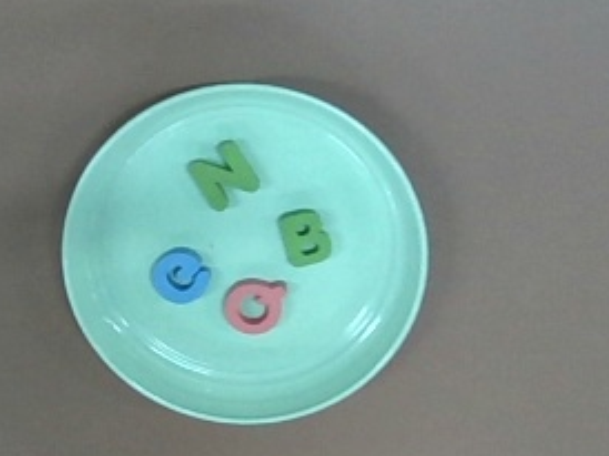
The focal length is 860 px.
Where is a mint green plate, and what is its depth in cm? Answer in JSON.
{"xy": [196, 345], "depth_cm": 50.6}
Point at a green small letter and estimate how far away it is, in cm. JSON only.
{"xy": [221, 174], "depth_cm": 47.5}
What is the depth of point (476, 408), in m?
0.52
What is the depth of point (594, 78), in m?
0.46
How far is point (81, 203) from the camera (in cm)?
46.6
